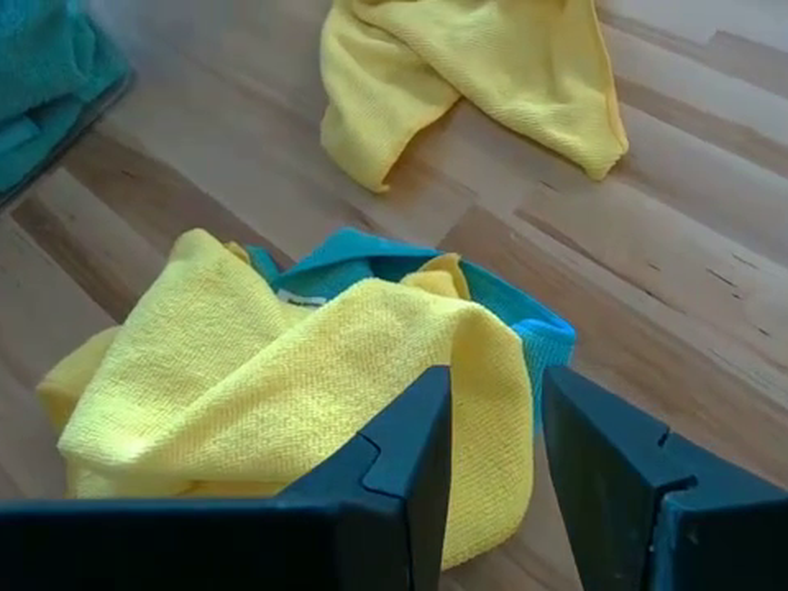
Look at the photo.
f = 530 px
<question>To keep away from the teal microfiber towel at pixel (18, 59), should the gripper head left or head right?</question>
<answer>Right.</answer>
<question>Benchmarked against the yellow microfiber towel at pixel (210, 396), is the teal microfiber towel at pixel (18, 59) farther or closer from the viewer's standpoint?</question>
<answer>Farther.</answer>
<question>In this photo, is the gripper on the left or the right side of the yellow microfiber towel at pixel (210, 396)?</question>
<answer>Right.</answer>
<question>Does the teal microfiber towel at pixel (18, 59) need to move down or up in the image so that it reaches the yellow microfiber towel at pixel (210, 396)?</question>
<answer>Down.</answer>
